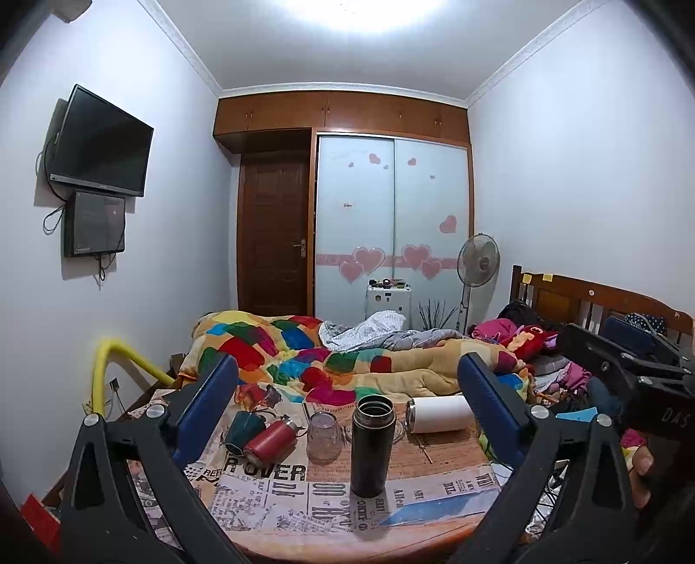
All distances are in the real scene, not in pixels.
line length the point at (494, 205) to the point at (128, 272): 273 centimetres
line length the point at (234, 284) to the point at (566, 314): 318 centimetres
line length the point at (269, 179) to the point at (491, 195): 236 centimetres
camera depth of the point at (566, 314): 112 centimetres
more remote of the point at (269, 179) and the point at (491, 195): the point at (269, 179)
range to the point at (234, 284): 298 centimetres
the point at (300, 116) camera depth: 215 centimetres
nearer to lens (the point at (128, 272) / the point at (494, 205)): the point at (128, 272)
